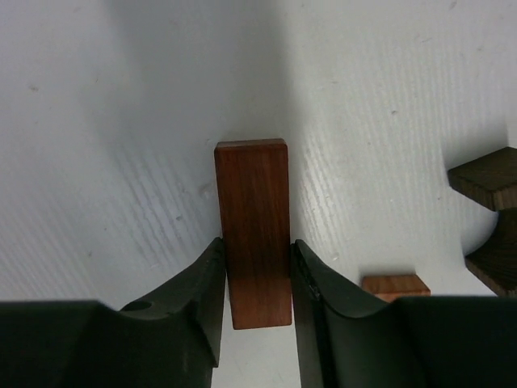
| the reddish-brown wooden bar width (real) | 2.8 centimetres |
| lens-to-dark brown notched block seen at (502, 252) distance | 14.8 centimetres |
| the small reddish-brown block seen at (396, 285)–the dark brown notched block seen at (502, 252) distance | 5.1 centimetres |
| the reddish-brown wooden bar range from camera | 13.2 centimetres |
